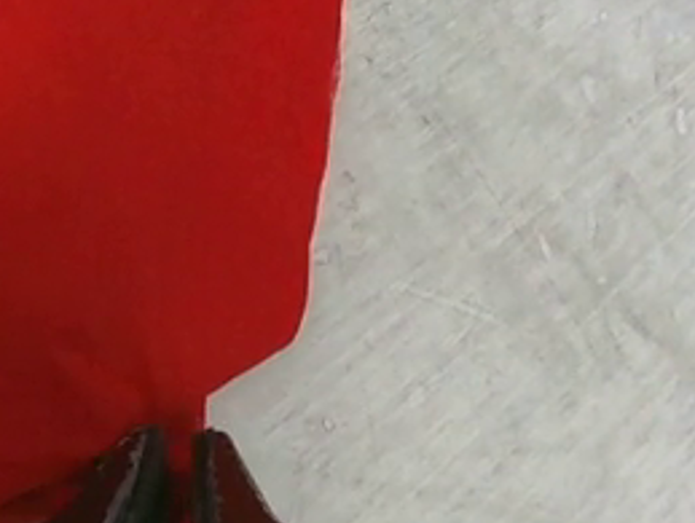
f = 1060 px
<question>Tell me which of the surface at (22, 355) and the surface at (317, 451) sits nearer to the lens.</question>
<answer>the surface at (22, 355)</answer>
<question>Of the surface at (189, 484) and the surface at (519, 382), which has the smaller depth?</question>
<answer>the surface at (189, 484)</answer>
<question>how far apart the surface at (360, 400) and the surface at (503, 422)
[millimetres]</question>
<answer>29mm</answer>
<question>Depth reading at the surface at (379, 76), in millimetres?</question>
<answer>176mm</answer>
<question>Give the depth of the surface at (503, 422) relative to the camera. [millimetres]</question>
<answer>187mm</answer>
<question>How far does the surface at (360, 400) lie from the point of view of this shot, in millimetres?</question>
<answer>173mm</answer>
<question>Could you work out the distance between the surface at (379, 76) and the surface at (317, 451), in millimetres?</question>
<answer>62mm</answer>
